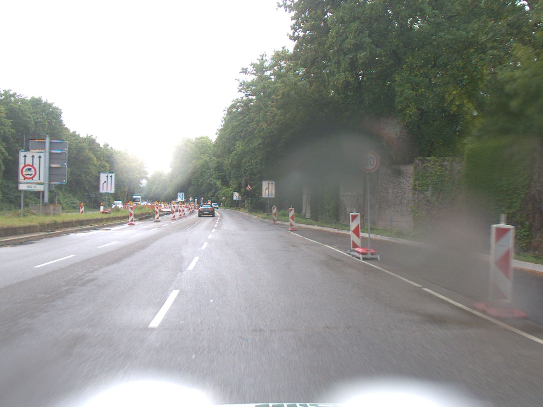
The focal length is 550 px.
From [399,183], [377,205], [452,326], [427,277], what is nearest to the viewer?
[452,326]

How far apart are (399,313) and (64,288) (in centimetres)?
579

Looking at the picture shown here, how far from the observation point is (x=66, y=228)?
2851 centimetres

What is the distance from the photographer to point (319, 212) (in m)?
51.1

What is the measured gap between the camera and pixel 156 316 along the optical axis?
24.4ft

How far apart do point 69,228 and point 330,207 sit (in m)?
23.8

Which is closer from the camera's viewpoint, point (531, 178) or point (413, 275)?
point (413, 275)

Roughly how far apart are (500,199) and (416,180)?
223 inches

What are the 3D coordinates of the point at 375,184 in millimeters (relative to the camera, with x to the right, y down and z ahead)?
(6739, -1184, 35602)

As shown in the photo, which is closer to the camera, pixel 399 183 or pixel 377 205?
pixel 399 183

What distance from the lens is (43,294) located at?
29.8 feet

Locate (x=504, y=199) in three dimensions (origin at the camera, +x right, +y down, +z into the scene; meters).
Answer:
(8.95, -0.16, 21.03)

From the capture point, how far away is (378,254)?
17335mm

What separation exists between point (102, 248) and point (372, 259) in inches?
358

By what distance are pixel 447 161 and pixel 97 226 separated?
21.0 m

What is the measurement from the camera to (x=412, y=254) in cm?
1715

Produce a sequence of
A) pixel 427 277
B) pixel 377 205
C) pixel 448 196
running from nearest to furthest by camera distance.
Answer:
1. pixel 427 277
2. pixel 448 196
3. pixel 377 205

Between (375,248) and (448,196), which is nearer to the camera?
(375,248)

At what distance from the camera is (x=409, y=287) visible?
33.8ft

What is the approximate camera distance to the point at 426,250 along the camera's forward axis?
18.4 metres

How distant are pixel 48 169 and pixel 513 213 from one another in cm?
2566

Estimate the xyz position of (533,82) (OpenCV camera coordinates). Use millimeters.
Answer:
(8104, -3574, 16940)

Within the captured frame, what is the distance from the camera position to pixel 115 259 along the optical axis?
14.9 meters
